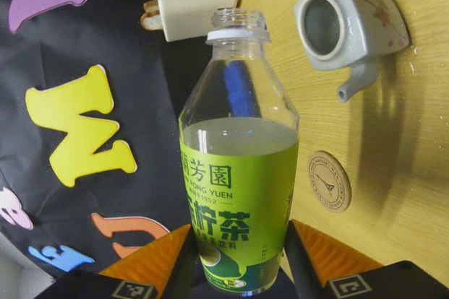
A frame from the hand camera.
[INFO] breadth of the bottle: 5.3 cm
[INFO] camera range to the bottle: 9.2 cm
